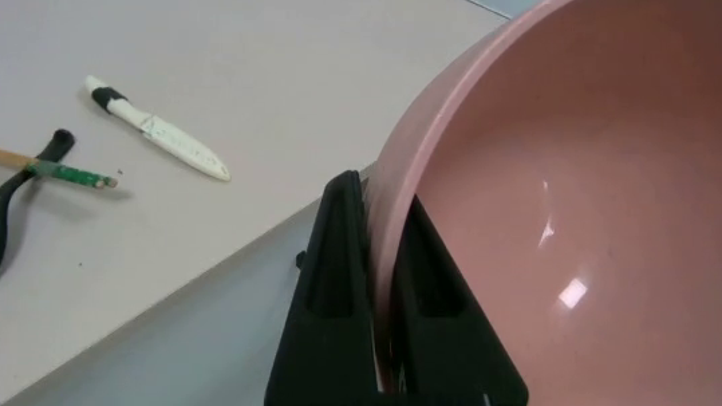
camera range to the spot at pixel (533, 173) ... 0.156 meters
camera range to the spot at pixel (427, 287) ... 0.084 meters
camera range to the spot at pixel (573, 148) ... 0.155 meters
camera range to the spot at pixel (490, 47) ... 0.092 meters
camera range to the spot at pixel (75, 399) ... 0.305 meters
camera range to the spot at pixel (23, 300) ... 0.280 meters
